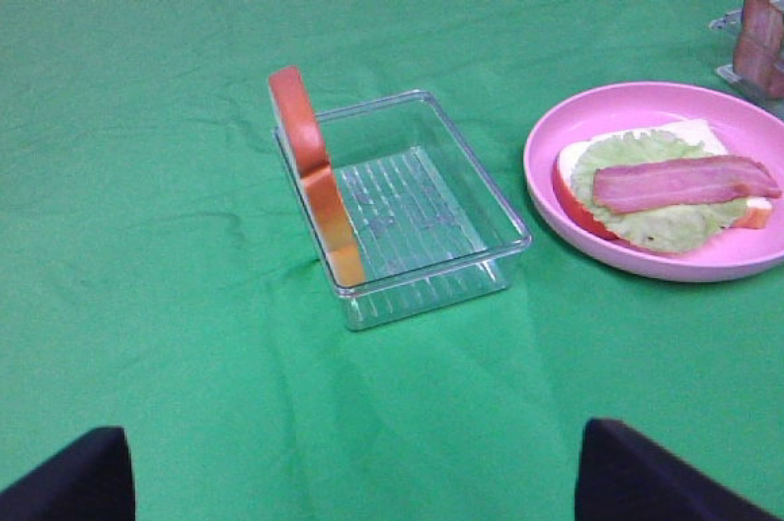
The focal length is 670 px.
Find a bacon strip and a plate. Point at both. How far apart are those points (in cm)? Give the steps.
Bacon strip: at (717, 178), depth: about 47.2 cm
Plate: at (748, 128), depth: about 53.4 cm
Difference across the image: about 7.7 cm
Depth difference = 53.4 - 47.2 = 6.2 cm
Total distance = sqrt(difference across the image^2 + depth difference^2) = sqrt(7.7^2 + 6.2^2) = 9.9 cm
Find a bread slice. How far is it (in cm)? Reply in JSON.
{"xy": [694, 131], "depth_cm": 53.2}
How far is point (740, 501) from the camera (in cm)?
9.0
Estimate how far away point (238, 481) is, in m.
0.385
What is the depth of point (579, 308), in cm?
45.1
